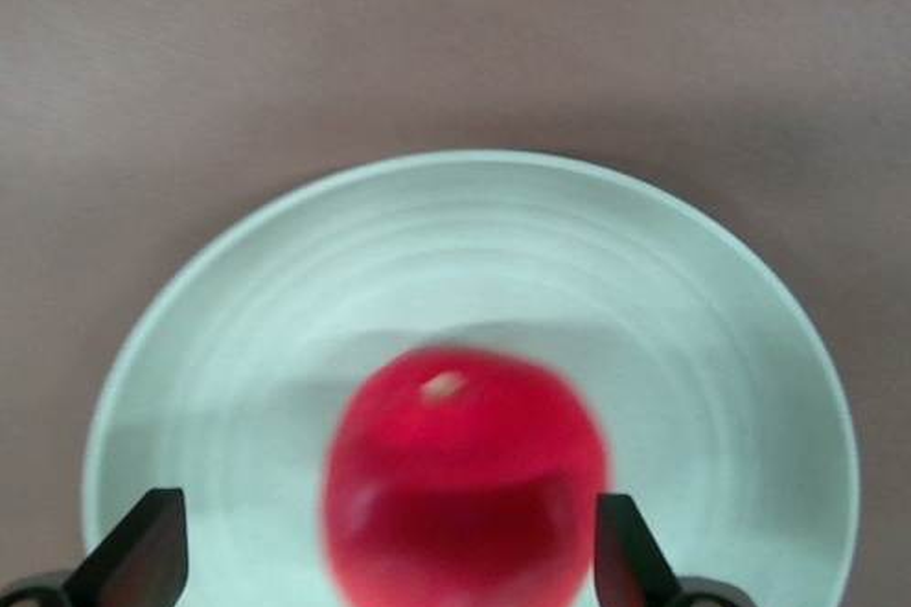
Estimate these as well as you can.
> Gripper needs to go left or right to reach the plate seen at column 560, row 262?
right
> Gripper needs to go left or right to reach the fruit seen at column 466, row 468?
right
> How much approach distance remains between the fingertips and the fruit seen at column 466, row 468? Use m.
0.03 m
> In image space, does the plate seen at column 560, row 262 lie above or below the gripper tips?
above
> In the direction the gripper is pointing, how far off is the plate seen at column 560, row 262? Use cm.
6 cm
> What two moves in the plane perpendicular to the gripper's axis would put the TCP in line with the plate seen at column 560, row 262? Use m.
0.05 m to the right / 0.05 m up
